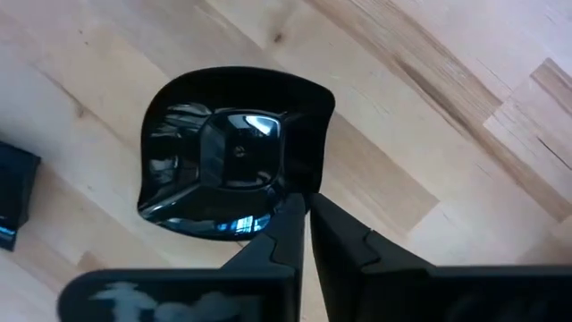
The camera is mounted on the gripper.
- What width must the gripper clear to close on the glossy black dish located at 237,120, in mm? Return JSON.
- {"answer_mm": 91}
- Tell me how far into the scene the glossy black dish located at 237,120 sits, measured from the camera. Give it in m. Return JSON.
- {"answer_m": 0.147}
